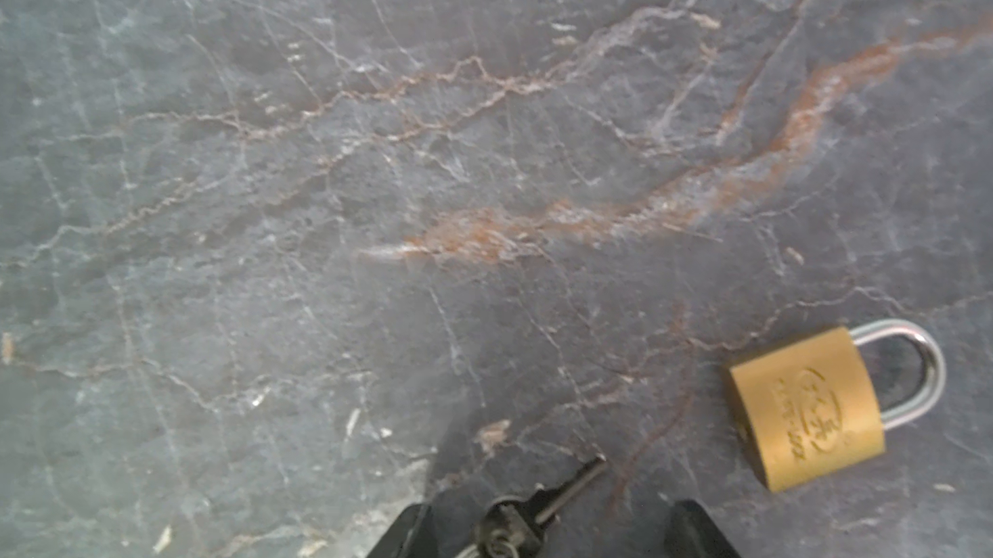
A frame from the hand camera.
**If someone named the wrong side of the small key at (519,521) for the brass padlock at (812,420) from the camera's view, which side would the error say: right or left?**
left

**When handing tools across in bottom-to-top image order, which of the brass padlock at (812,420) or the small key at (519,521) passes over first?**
the small key

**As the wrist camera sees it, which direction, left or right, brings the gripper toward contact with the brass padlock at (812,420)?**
right

